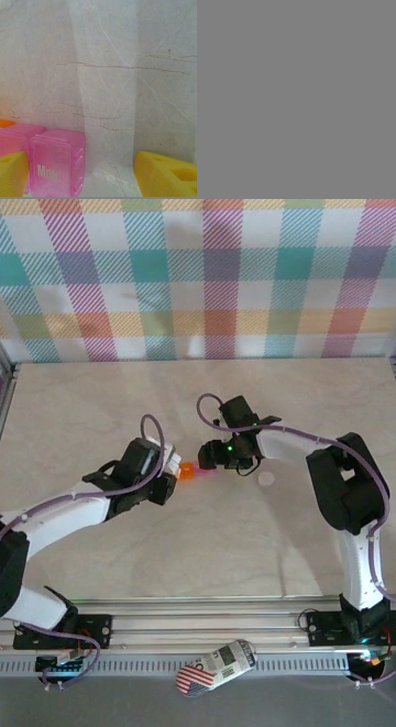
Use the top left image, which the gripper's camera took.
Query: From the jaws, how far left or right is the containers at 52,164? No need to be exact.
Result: Left 16 mm.
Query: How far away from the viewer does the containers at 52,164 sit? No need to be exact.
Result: 87 mm.
